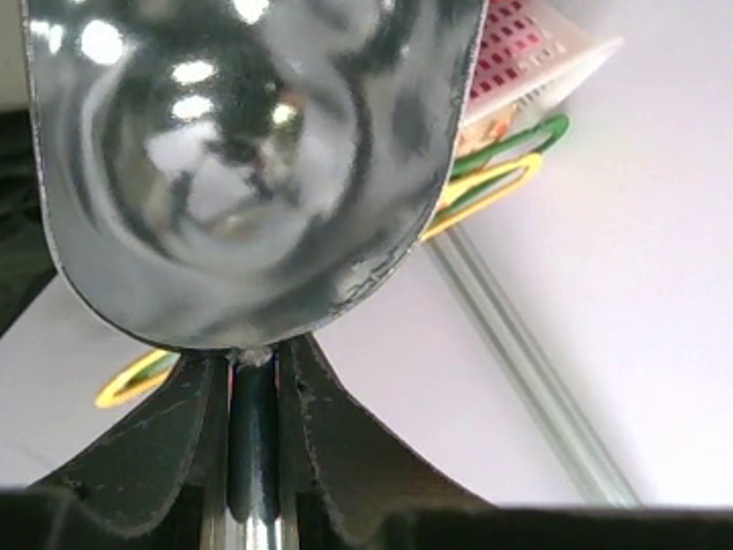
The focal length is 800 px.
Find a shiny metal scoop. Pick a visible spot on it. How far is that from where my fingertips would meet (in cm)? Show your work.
Where the fingertips would meet: pixel (258, 333), depth ≈ 14.9 cm
Shiny metal scoop: pixel (245, 70), depth ≈ 10.0 cm
Ahead = object depth − fingertip depth = 10.0 − 14.9 = -4.9 cm
Right of the fingertips ≈ 0.0 cm
Down from the fingertips ≈ -3.9 cm
Distance = √(ahead² + right² + down²) = √((-4.9)² + 0.0² + (-3.9)²) = 6.3 cm
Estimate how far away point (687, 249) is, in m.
0.627
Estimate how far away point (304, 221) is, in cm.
11.1
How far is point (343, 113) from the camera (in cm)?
10.6
